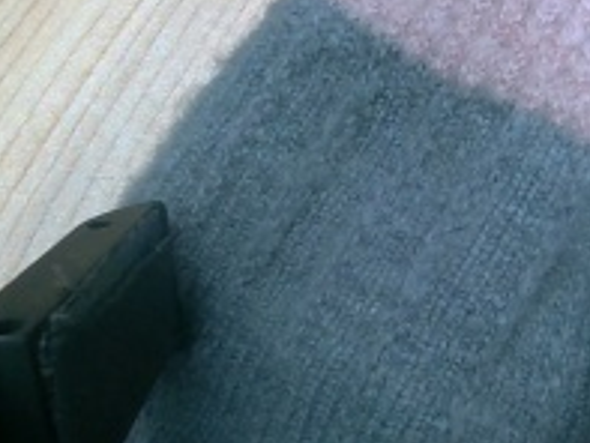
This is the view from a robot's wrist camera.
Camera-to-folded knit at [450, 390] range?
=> 8.3cm
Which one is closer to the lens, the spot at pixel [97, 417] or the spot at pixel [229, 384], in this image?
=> the spot at pixel [97, 417]
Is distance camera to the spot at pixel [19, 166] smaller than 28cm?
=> yes
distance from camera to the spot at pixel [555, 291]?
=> 8.4cm
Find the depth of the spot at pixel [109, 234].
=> 8.5cm
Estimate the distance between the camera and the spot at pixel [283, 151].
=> 9.7cm
